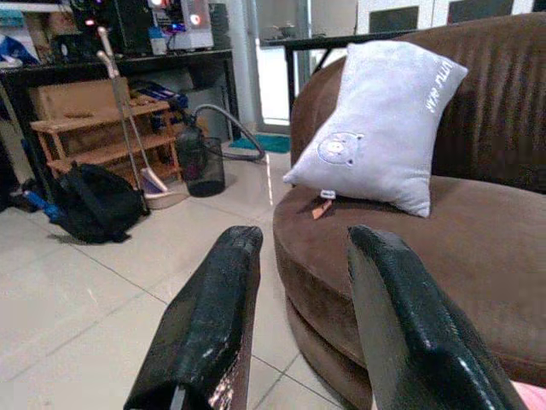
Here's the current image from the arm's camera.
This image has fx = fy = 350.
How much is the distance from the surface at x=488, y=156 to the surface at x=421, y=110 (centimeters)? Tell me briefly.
It comes to 25.8 centimetres.
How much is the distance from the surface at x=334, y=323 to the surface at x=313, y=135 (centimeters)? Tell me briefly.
It comes to 44.1 centimetres.
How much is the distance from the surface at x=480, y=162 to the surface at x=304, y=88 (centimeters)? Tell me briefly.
It comes to 46.7 centimetres.
